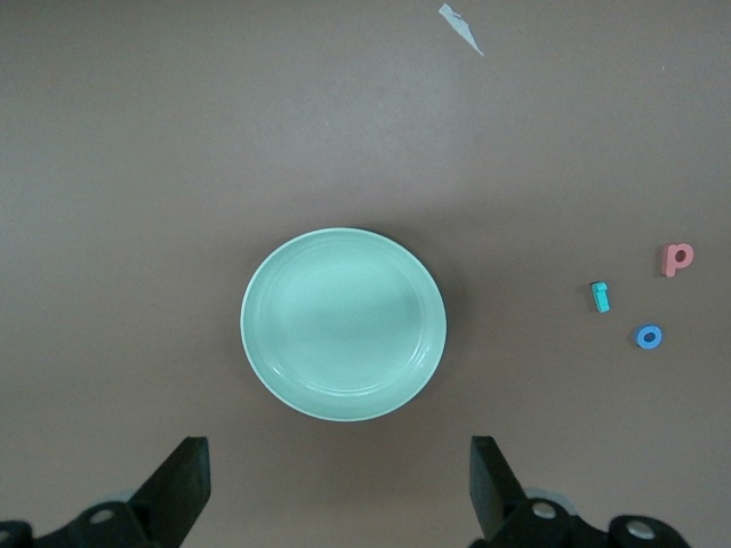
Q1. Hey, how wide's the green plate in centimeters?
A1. 19.9 cm

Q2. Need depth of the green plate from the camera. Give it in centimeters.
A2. 44.6 cm

